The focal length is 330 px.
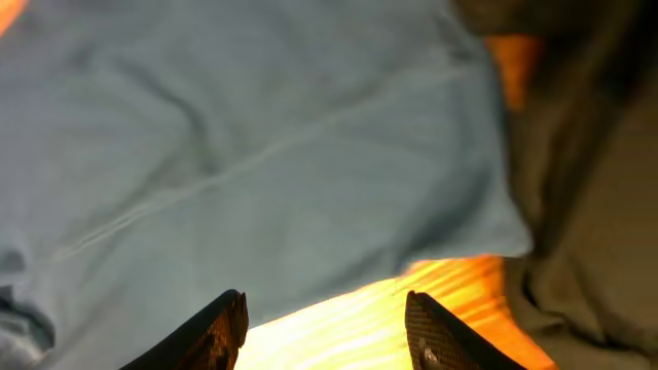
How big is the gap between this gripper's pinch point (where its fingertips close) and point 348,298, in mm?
193

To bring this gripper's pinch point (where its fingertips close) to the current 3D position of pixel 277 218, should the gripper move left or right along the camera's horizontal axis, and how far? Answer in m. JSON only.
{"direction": "left", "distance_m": 0.037}

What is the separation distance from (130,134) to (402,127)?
19.5cm

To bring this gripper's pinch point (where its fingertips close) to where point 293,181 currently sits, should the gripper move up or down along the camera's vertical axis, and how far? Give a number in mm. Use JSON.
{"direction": "up", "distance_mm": 37}

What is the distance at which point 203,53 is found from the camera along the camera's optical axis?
21.5cm

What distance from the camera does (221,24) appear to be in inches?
8.14

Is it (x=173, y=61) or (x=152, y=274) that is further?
(x=152, y=274)

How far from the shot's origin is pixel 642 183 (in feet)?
0.659

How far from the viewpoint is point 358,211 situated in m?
0.244

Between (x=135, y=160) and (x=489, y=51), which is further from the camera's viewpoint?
(x=135, y=160)

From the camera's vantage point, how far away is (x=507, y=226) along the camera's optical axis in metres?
0.222

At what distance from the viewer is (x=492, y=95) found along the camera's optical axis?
0.203 meters

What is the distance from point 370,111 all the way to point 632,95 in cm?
14.3

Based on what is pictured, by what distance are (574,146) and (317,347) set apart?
25.4 cm

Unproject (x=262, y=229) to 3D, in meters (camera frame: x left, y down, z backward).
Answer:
(0.049, 0.036, -0.260)

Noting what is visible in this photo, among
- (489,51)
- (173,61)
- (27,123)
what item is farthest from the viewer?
(27,123)

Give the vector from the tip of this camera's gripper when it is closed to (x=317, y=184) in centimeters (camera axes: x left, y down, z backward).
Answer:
(0.6, -3.4, -14.5)

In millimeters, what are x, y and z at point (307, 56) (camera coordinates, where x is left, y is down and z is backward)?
(11, -80, -208)

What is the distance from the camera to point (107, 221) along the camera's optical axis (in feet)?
0.903

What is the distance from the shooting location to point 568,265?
22.5 centimetres

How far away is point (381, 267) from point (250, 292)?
0.378 feet

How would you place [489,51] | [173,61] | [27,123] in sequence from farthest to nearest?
[27,123] → [173,61] → [489,51]

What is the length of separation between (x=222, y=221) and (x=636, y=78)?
10.83 inches

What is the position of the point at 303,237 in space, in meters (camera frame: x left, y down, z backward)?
(0.017, 0.042, -0.259)

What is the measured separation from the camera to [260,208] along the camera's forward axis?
25.3 centimetres

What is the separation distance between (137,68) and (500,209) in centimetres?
26.2

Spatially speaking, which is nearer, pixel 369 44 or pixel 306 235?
pixel 369 44
